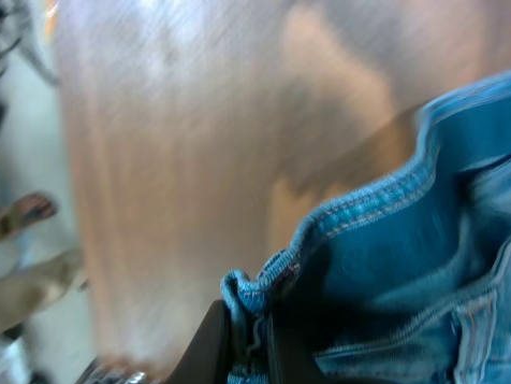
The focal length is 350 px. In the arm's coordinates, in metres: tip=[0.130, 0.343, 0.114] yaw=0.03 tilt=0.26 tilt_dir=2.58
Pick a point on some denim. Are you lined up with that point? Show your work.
Denim: pixel (495, 186)
Where the gripper would land: (295, 189)
Gap right in the picture ≈ 0.101 m
Gap up in the picture ≈ 0.014 m
Picture right, in the arm's axes = (cos(yaw), sin(yaw)) = (cos(0.03), sin(0.03)) = (1.000, 0.030)
Picture up, in the arm's axes = (-sin(yaw), cos(yaw)) = (-0.030, 1.000)
Move = gap right × picture right + gap up × picture up = 0.101 × (1.000, 0.030) + 0.014 × (-0.030, 1.000) = (0.101, 0.017) m
New position = tip + move = (0.130, 0.343) + (0.101, 0.017) = (0.231, 0.360) m
Length of the move = √(0.101² + 0.017²) = 0.102 m
Lined up (within 0.02 m)? 0.102 ≥ 0.02, so no
